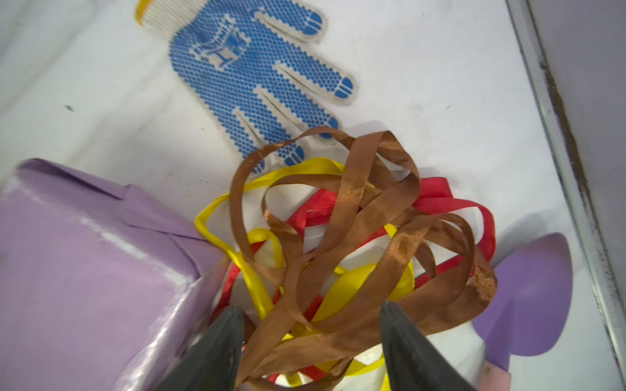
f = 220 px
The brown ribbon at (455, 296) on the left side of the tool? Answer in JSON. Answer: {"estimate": false}
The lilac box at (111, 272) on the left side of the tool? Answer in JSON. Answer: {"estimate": true}
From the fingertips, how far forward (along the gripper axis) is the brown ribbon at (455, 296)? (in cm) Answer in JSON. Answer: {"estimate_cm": 5.1}
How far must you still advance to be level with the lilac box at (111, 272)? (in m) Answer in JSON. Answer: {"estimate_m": 0.031}
